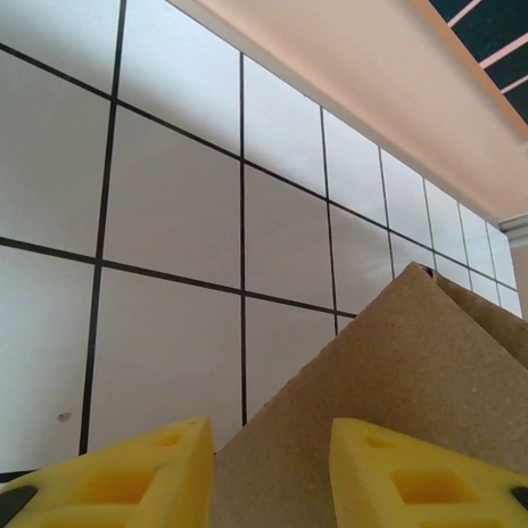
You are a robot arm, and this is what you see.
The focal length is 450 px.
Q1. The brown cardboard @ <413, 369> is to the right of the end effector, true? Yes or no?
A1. yes

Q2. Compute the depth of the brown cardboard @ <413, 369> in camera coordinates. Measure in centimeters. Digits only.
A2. 9.8

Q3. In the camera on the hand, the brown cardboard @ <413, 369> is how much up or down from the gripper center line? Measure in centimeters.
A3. 1.1 up

